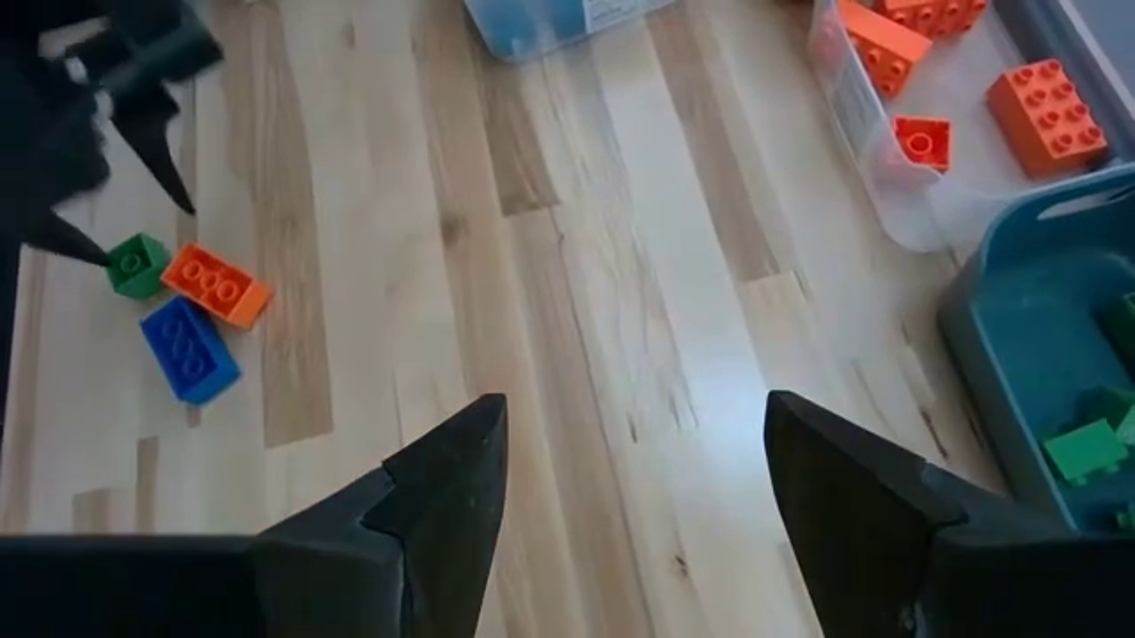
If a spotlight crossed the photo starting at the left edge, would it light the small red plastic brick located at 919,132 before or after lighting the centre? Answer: after
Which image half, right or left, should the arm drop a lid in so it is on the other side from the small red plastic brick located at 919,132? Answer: left
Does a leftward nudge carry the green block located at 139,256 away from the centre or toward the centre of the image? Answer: away from the centre
